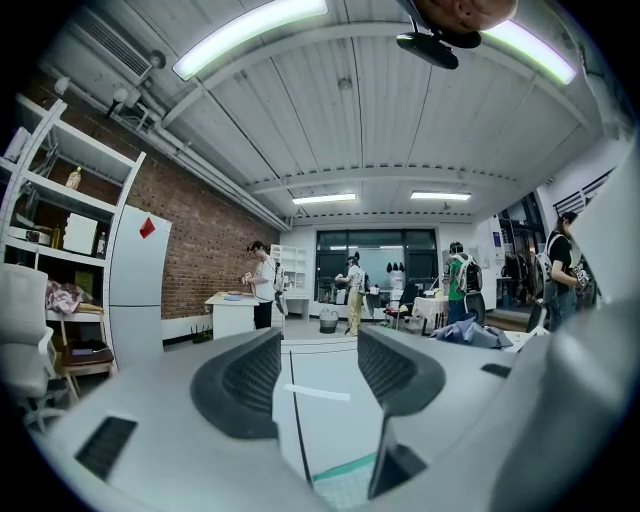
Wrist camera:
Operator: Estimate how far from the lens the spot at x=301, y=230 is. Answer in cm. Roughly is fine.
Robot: 436cm
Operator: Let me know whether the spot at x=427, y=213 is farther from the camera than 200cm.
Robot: yes
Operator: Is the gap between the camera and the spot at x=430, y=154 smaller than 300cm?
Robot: yes
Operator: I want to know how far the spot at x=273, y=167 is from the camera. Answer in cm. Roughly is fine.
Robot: 231cm
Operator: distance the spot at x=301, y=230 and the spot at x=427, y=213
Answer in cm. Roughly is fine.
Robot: 360cm
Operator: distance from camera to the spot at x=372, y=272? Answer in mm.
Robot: 4037mm
